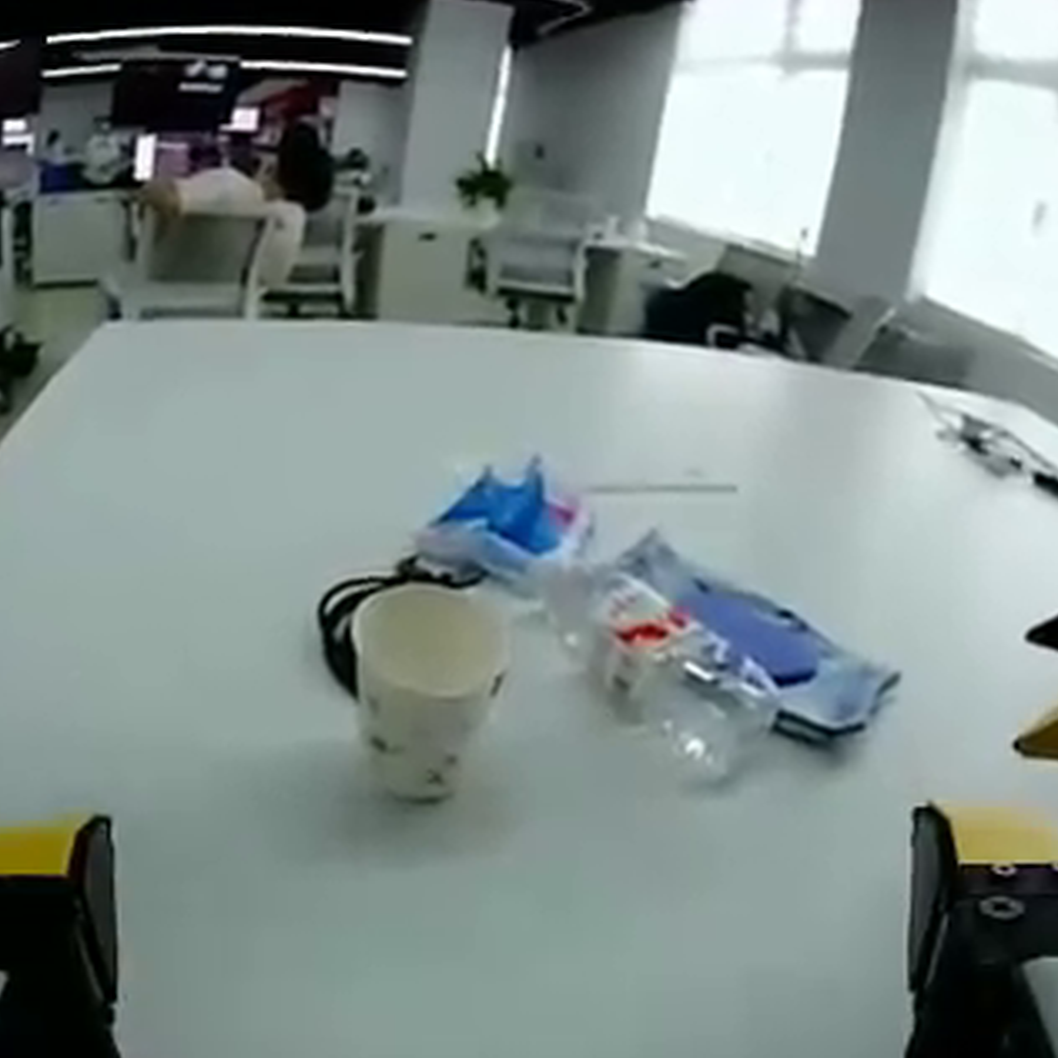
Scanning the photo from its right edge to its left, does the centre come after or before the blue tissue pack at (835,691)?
After

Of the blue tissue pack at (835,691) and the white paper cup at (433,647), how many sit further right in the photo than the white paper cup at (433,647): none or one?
One

